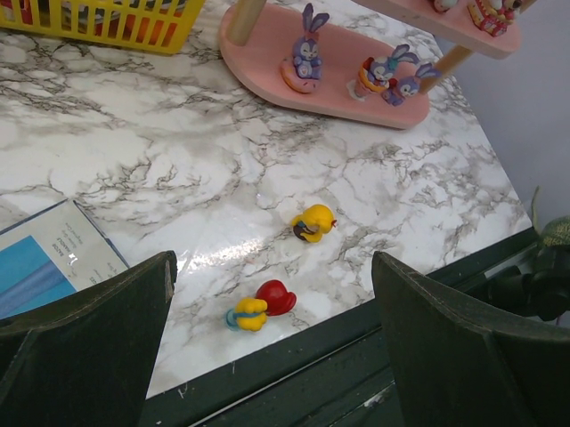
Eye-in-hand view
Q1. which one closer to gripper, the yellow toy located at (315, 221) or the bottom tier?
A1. the yellow toy

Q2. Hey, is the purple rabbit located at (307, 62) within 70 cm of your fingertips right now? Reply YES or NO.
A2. YES

